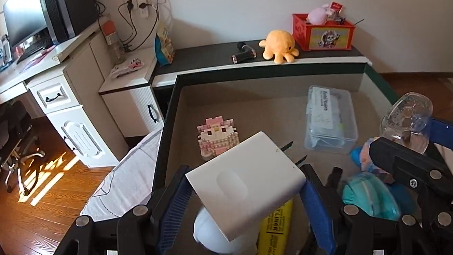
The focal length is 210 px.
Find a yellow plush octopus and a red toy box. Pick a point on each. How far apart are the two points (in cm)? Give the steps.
Yellow plush octopus: pixel (279, 46), depth ≈ 97.9 cm
Red toy box: pixel (323, 34), depth ≈ 104.6 cm
Offset in the image plane ≈ 28.9 cm
Depth offset = 104.6 − 97.9 = 6.7 cm
Distance = √(offset in the image plane² + depth offset²) = √(28.9² + 6.7²) = 29.7 cm
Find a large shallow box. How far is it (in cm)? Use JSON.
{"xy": [169, 129], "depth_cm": 20.6}
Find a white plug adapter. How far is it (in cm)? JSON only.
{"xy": [248, 186], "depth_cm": 9.5}
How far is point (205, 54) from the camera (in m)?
1.119
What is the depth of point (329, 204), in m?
0.080
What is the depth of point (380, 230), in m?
0.063
